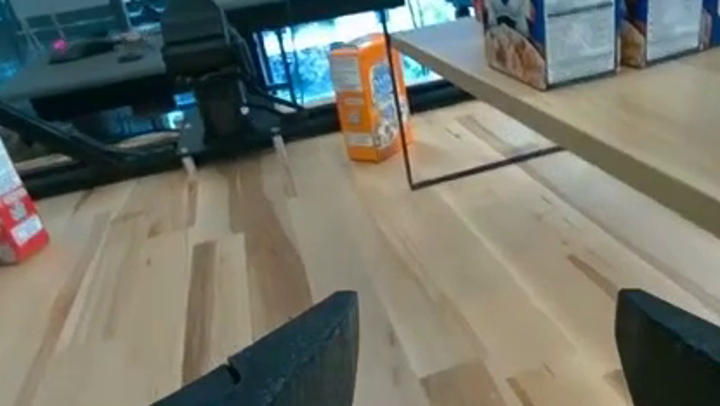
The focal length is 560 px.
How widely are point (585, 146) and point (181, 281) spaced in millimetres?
356

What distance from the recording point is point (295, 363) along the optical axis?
0.250ft

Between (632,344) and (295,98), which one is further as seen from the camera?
(295,98)

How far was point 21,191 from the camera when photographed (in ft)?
1.84

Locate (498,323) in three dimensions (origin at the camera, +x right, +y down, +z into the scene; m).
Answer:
(0.087, 0.075, 0.342)

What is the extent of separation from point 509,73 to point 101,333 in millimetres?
333

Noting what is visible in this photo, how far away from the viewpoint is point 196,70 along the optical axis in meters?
0.68

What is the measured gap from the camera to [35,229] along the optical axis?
0.57m

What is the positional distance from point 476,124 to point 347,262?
1.047 feet

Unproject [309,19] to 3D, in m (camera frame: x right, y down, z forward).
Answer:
(-0.091, -0.350, 1.107)

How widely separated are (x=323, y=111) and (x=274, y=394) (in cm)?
72.1

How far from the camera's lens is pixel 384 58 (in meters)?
0.60

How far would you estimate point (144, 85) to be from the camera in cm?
104.4

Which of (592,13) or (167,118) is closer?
(592,13)

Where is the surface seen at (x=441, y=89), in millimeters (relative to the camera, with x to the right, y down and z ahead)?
(117, -159, 786)

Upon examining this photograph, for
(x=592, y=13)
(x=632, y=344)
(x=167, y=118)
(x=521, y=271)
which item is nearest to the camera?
(x=632, y=344)

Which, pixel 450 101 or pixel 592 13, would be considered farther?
pixel 450 101

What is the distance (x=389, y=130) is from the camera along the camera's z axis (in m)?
0.63

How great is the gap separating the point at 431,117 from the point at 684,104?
52.8 centimetres

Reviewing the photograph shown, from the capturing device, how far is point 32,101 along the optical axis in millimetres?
1021

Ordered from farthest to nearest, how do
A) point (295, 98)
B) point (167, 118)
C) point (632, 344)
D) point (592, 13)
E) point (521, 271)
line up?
point (167, 118)
point (295, 98)
point (521, 271)
point (592, 13)
point (632, 344)

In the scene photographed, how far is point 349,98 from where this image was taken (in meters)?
0.60

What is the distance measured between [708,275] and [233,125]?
55.8 centimetres
